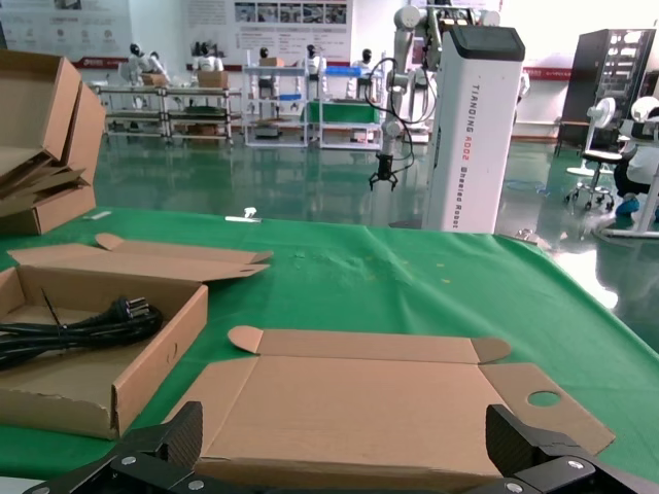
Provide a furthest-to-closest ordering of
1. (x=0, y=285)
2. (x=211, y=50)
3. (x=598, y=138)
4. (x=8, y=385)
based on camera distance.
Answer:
(x=211, y=50) → (x=598, y=138) → (x=0, y=285) → (x=8, y=385)

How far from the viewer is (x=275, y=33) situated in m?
5.439

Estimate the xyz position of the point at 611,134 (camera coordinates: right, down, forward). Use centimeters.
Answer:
(313.4, -128.5, 447.2)

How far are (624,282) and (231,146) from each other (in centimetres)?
412.7

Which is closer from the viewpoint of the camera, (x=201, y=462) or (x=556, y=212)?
(x=201, y=462)

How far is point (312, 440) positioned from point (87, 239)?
59.5cm

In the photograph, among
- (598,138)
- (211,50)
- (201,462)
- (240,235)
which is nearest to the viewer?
(201,462)

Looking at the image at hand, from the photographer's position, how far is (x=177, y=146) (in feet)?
15.607

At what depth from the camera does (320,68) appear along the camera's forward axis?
183.72 inches

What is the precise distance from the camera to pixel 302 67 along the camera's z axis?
16.088 feet

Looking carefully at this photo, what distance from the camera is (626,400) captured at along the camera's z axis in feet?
1.260

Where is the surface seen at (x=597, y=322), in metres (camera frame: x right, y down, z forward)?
(0.338, 0.094, 0.507)

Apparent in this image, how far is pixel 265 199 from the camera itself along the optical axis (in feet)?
10.833

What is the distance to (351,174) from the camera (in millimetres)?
4094

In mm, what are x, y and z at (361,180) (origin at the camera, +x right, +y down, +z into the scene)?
(292, -656, 3888)

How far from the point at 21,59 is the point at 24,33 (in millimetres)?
6309

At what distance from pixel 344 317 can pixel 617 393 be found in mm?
294

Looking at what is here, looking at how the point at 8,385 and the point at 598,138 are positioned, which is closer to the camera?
the point at 8,385

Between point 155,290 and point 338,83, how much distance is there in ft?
16.097

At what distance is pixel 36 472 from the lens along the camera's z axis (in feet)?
1.014

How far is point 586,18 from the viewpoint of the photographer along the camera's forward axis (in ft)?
16.599

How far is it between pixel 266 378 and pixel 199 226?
1.516 ft

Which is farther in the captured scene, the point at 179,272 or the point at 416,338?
the point at 179,272
